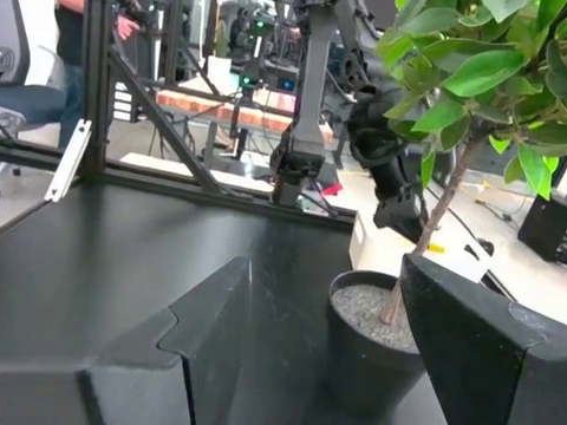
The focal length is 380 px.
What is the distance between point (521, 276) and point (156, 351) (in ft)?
10.672

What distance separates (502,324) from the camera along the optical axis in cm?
6.5

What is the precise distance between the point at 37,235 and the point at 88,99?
25.4 cm

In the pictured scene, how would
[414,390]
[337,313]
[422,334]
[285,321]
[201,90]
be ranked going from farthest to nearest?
[201,90] → [285,321] → [414,390] → [337,313] → [422,334]

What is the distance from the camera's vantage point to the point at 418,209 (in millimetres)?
448

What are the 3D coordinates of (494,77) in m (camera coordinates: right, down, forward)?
(0.116, -0.074, 0.206)

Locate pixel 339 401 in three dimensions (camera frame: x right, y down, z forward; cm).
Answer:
(5.3, 17.9, 36.3)

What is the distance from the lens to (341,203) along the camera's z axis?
0.789 m

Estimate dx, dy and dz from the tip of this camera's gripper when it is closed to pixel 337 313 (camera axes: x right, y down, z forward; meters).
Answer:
(0.032, 0.069, 0.222)

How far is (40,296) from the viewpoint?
409 millimetres

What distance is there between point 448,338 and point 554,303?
302.9 cm

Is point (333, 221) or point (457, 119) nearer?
point (457, 119)

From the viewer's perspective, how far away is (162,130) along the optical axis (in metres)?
0.682

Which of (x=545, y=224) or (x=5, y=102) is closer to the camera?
(x=5, y=102)

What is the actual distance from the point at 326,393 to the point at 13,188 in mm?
2605

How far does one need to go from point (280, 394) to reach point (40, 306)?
25.7 cm

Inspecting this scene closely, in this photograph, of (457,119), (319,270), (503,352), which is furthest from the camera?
(319,270)

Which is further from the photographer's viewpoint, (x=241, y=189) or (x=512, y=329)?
(x=241, y=189)

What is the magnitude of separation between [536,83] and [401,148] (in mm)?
267

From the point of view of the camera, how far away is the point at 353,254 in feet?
2.021

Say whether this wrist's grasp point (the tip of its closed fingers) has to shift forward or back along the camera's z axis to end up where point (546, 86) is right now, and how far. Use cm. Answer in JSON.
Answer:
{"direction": "forward", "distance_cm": 10.2}

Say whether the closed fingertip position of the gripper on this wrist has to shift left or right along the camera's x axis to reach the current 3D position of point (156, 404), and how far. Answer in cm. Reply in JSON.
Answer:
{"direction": "left", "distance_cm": 3.1}

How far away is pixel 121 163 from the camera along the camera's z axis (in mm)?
752

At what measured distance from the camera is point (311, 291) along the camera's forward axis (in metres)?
0.526

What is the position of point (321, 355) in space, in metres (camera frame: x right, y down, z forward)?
(0.042, 0.155, 0.416)

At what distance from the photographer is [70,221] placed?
0.560 meters

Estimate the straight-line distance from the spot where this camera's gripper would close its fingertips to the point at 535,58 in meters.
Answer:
0.193
